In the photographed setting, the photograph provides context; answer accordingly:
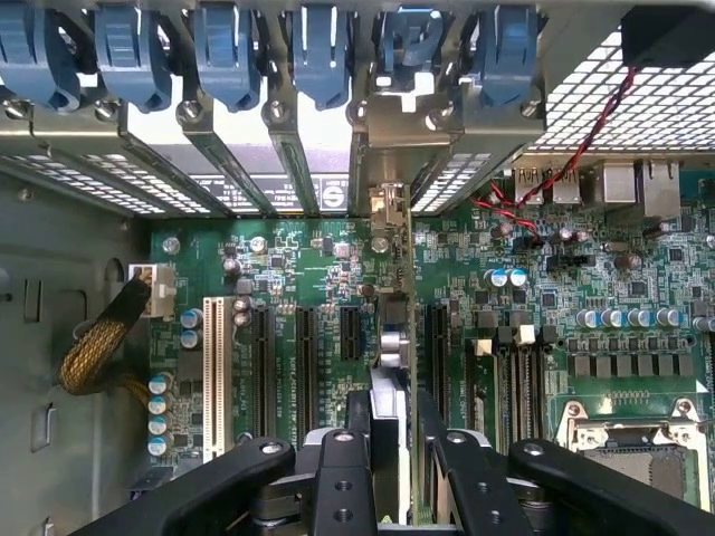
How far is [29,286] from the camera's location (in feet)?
0.46

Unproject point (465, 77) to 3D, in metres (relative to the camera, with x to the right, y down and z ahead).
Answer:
(0.026, -0.046, 0.104)

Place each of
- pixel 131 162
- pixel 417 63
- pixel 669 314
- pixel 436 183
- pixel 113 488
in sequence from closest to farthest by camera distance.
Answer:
pixel 417 63 < pixel 131 162 < pixel 436 183 < pixel 113 488 < pixel 669 314

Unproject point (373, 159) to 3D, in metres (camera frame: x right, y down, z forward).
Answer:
(0.005, -0.032, 0.124)

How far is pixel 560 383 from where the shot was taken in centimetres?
21.2

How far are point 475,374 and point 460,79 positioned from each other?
0.14 meters

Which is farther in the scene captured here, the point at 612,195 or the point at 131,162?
the point at 612,195

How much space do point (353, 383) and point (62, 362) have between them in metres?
0.12

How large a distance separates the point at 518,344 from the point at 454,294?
37 mm

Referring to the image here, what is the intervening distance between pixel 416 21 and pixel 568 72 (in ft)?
0.16

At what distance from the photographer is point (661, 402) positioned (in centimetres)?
21.3

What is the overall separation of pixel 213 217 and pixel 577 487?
0.588 feet

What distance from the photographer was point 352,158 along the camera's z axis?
0.13 metres

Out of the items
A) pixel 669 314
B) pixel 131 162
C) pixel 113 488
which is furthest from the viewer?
pixel 669 314

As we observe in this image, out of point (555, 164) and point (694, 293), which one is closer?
point (555, 164)

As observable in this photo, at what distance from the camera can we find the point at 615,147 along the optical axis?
17.9cm

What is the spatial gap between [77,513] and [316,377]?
104mm

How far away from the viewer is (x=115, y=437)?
0.609ft

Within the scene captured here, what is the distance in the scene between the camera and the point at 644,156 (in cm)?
18.6

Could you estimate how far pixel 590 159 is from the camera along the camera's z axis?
0.617ft

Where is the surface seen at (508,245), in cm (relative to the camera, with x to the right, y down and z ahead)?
(7.4, -1.4, 21.5)

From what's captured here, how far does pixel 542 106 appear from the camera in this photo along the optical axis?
107 mm

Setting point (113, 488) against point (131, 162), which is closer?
point (131, 162)
